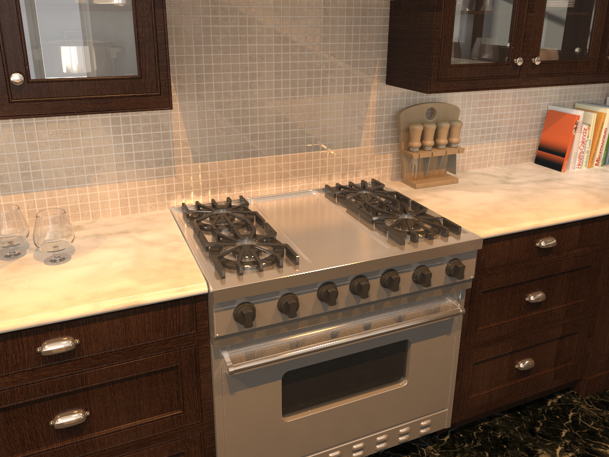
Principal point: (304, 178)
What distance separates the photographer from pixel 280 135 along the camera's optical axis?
2081 mm

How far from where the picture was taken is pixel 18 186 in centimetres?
176

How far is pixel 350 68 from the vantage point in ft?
6.96

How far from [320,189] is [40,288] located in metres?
1.13

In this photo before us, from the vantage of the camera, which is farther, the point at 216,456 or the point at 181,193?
the point at 181,193

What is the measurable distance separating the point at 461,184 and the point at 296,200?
75 centimetres

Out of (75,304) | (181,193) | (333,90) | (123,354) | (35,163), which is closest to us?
(75,304)

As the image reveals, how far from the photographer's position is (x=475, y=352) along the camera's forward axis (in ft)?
6.53

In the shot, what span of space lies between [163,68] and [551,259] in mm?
1569

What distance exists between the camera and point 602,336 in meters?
2.28

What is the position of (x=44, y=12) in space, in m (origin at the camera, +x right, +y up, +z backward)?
(-0.69, 0.44, -1.39)

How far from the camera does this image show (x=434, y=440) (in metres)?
2.09

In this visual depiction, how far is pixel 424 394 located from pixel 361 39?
1.37m

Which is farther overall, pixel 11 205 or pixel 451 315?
pixel 451 315

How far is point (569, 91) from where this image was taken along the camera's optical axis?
2635mm

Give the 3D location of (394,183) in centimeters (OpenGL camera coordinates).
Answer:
(39, -2, -231)

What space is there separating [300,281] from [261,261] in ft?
0.40

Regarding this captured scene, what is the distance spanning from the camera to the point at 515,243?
1.91 metres

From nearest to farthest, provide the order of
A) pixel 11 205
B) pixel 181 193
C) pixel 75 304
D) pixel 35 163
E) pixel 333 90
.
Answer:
pixel 75 304 → pixel 11 205 → pixel 35 163 → pixel 181 193 → pixel 333 90

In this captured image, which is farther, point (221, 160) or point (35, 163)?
point (221, 160)

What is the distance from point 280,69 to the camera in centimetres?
200

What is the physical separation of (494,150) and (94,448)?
2.06 m

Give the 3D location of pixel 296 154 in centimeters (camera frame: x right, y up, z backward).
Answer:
(-3, 10, -213)
